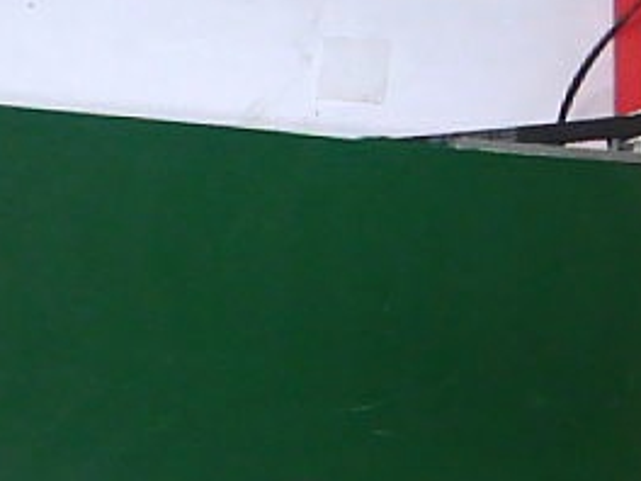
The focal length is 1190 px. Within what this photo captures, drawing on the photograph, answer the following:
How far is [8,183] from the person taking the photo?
400 millimetres

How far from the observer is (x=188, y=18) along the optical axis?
0.556 meters

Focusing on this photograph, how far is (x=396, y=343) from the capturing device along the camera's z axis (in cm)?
36.3

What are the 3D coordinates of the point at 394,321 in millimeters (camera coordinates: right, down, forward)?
(23, 25, 367)

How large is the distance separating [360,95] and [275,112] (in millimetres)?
38

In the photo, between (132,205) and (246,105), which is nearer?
(132,205)

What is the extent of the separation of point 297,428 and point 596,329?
96 mm

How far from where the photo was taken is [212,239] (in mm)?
386

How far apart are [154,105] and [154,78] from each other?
0.054 feet

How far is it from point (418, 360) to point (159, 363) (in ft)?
0.256

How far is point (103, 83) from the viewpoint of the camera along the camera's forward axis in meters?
0.530

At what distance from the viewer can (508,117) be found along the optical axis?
1.695 feet

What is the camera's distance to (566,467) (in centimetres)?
33.7

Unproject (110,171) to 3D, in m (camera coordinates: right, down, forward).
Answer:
(-0.071, -0.024, 0.404)

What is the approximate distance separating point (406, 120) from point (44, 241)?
0.189 meters

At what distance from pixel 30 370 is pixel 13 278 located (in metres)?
0.036

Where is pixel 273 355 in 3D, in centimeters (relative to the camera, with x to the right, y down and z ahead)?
(-1.4, 3.5, 35.9)

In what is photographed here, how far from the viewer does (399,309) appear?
1.214 feet

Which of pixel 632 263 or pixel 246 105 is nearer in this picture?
pixel 632 263

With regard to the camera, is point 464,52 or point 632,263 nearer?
point 632,263

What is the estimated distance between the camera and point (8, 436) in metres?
0.341
